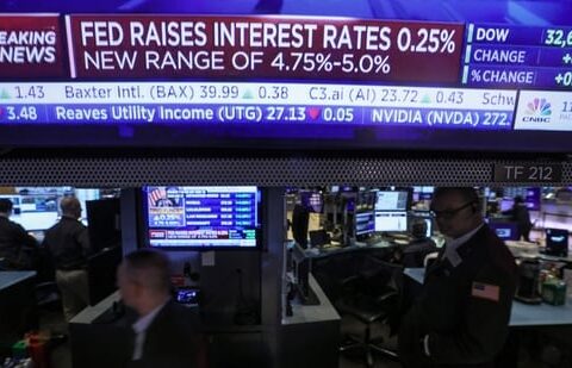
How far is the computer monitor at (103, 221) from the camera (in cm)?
278.9
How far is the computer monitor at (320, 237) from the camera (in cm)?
598.8
